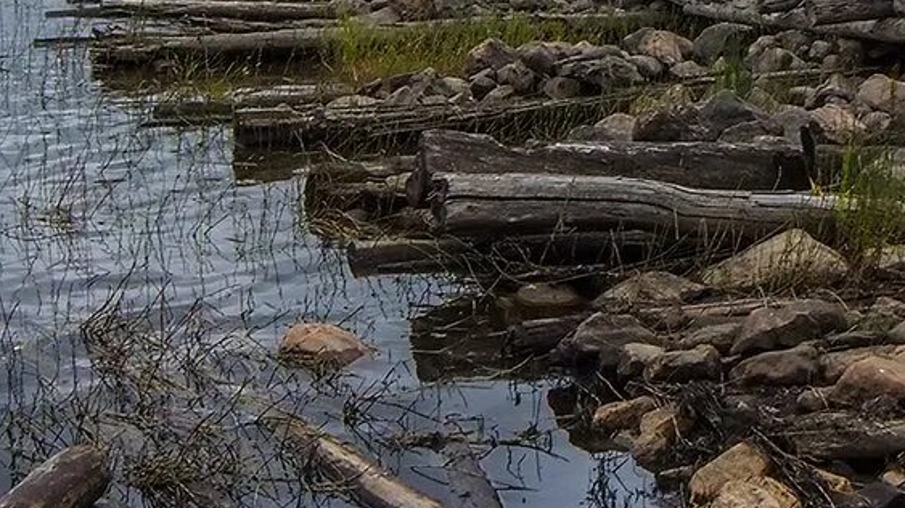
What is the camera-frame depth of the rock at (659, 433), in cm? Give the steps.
Edge pixels: (677, 406), (638, 464)
Actual size across the view ≈ 24.3 cm
Size in pixels = √((677 - 638)² + (464 - 406)²) = 70 px
Focal length ≈ 1620 px
Distance from the camera = focal length × actual size / size in pixels = 1620 × 24.3 / 70 = 562.4 cm
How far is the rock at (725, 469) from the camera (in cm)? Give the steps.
Edge pixels: (688, 496), (769, 458)
Actual size across the view ≈ 28.6 cm
Size in pixels = √((769 - 688)² + (496 - 458)²) = 89 px
Distance from the camera = focal length × actual size / size in pixels = 1620 × 28.6 / 89 = 520.6 cm
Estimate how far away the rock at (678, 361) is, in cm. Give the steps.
Edge pixels: (644, 370), (722, 360)
Actual size across the view ≈ 29.8 cm
Size in pixels = √((722 - 644)² + (370 - 360)²) = 79 px
Distance from the camera = focal length × actual size / size in pixels = 1620 × 29.8 / 79 = 611.1 cm
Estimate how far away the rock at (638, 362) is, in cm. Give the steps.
Edge pixels: (602, 364), (666, 350)
Actual size across the view ≈ 25.3 cm
Size in pixels = √((666 - 602)² + (364 - 350)²) = 66 px
Distance from the camera = focal length × actual size / size in pixels = 1620 × 25.3 / 66 = 621.0 cm
